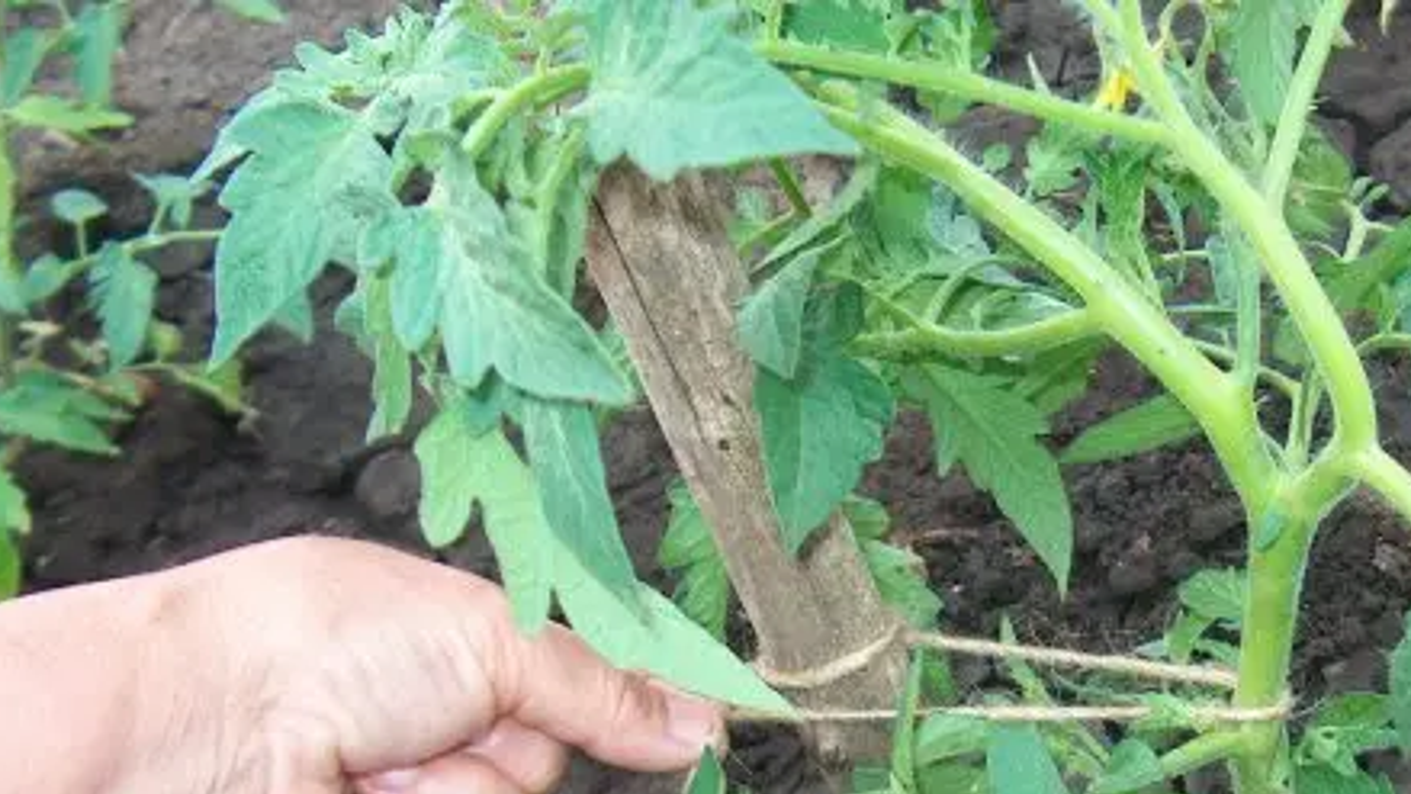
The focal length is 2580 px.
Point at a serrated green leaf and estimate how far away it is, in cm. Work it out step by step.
Position in the image: (290, 210)
Endpoints: (220, 361), (335, 107)
Apparent size = √((335 - 220)² + (361 - 107)²) = 279 px
Actual size ≈ 5.9 cm
Distance = focal length × actual size / apparent size = 2580 × 5.9 / 279 = 54.6 cm
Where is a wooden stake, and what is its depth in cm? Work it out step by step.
Position in the image: (727, 448)
Endpoints: (618, 165), (869, 757)
Apparent size = √((869 - 618)² + (757 - 165)²) = 643 px
Actual size ≈ 16.7 cm
Distance = focal length × actual size / apparent size = 2580 × 16.7 / 643 = 67.0 cm
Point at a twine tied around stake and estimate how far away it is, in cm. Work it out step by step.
Position in the image: (997, 650)
Endpoints: (727, 715), (1287, 702)
Apparent size = √((1287 - 727)² + (715 - 702)²) = 560 px
Actual size ≈ 15.7 cm
Distance = focal length × actual size / apparent size = 2580 × 15.7 / 560 = 72.3 cm
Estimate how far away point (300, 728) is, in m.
0.768
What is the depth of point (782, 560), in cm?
70.2
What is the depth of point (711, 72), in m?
0.504
